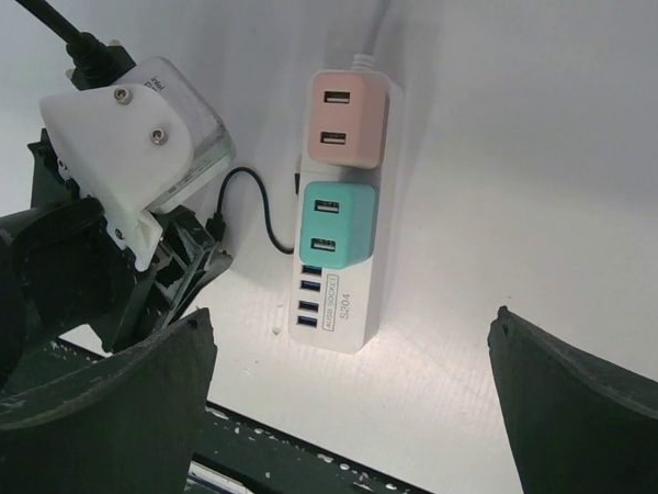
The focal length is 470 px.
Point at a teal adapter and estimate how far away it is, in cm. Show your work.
Location: (338, 214)
Edge pixels: (335, 267), (340, 182)
Span in pixels = √((340 - 335)² + (267 - 182)²) = 85 px
Real span ≈ 3.9 cm
Distance = focal length × real span / span in pixels = 470 × 3.9 / 85 = 21.6 cm
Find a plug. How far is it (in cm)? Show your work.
Location: (348, 92)
Edge pixels: (344, 164), (351, 71)
Span in pixels = √((351 - 344)² + (164 - 71)²) = 93 px
Real span ≈ 4.0 cm
Distance = focal length × real span / span in pixels = 470 × 4.0 / 93 = 20.2 cm
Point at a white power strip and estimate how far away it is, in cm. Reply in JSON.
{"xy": [348, 295], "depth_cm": 27.1}
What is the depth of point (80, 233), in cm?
20.3
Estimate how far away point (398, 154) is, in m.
0.279
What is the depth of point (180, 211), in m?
0.212
